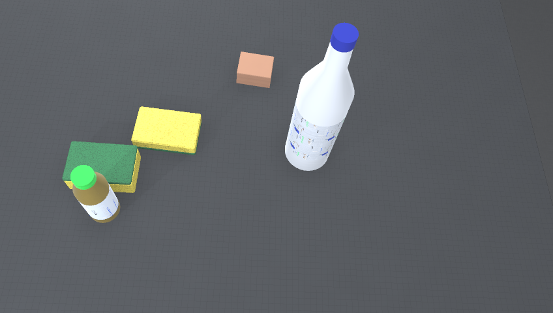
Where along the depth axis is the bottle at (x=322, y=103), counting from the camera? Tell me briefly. Looks like 24.5 inches.
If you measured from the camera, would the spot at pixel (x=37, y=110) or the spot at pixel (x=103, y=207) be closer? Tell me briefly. The spot at pixel (x=103, y=207) is in front.
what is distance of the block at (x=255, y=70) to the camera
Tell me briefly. 33.1 inches or so.
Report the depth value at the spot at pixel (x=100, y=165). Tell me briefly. It's roughly 28.5 inches from the lens.
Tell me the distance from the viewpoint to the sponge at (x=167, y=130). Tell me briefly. Roughly 30.6 inches.
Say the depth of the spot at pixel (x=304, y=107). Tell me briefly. It's 25.5 inches away.
